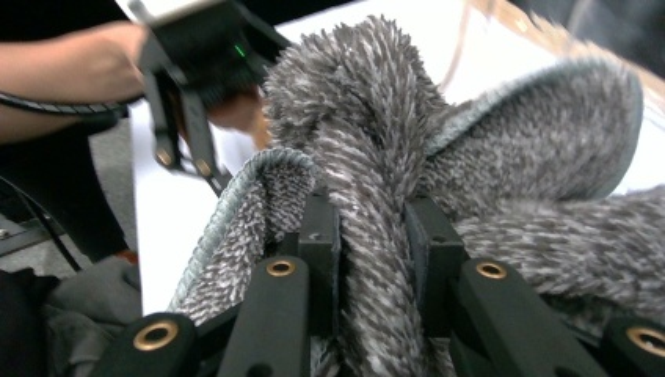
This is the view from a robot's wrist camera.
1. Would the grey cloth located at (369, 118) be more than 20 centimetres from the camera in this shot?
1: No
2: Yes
1: No
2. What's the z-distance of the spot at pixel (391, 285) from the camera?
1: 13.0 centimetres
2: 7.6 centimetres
2: 7.6 centimetres
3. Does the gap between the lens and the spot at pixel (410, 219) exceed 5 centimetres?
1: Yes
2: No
1: Yes
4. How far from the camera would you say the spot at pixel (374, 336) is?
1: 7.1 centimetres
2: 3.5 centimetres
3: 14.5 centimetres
1: 7.1 centimetres
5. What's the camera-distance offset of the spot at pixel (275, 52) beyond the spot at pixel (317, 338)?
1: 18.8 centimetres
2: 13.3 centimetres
2: 13.3 centimetres
